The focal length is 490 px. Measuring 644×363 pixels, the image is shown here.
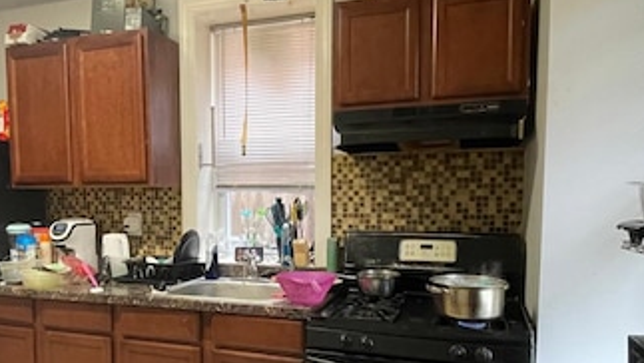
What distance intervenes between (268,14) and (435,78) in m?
1.10

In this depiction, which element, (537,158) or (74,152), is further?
(74,152)

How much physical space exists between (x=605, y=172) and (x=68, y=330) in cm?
226

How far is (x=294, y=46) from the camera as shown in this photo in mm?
2689

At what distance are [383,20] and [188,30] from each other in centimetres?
116

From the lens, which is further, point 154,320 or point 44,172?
point 44,172

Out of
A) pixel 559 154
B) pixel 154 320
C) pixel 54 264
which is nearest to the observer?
pixel 559 154

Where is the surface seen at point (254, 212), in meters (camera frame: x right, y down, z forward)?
(-0.39, 0.18, 2.75)

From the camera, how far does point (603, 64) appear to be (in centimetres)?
170

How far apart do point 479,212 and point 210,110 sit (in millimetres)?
1538

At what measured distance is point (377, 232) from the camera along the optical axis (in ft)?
7.56

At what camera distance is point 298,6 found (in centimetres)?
265

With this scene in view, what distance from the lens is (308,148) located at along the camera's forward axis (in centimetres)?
263

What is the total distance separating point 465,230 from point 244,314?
3.56 feet

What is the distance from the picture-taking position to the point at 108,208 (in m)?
2.85

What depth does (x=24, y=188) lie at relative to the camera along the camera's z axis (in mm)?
2707

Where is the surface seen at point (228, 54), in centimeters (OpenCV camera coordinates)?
(-54, -69, 281)

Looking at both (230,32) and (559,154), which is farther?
(230,32)

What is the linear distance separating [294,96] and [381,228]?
84cm

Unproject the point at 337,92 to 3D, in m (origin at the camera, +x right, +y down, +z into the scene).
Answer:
(0.05, -0.36, 2.16)

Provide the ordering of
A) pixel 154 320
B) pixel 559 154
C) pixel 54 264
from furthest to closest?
pixel 54 264, pixel 154 320, pixel 559 154

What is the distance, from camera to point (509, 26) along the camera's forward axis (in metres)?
2.01

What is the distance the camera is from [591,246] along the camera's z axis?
1.66m
